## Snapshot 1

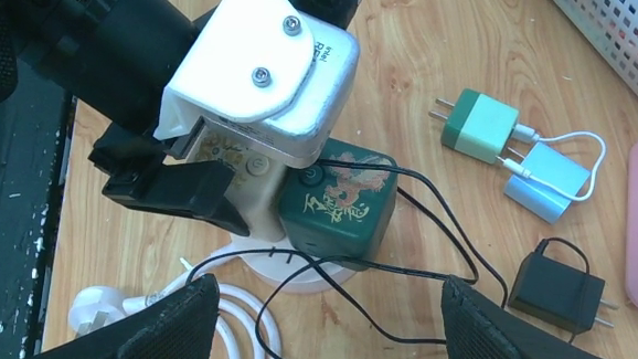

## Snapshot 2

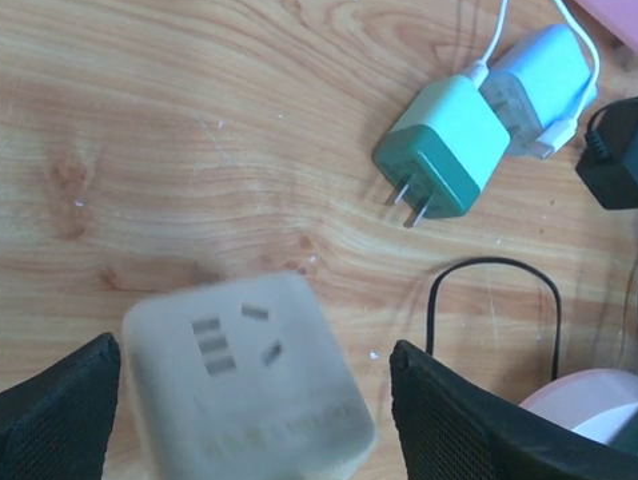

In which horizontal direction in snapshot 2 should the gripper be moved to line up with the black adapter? right
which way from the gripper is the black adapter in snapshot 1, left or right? right
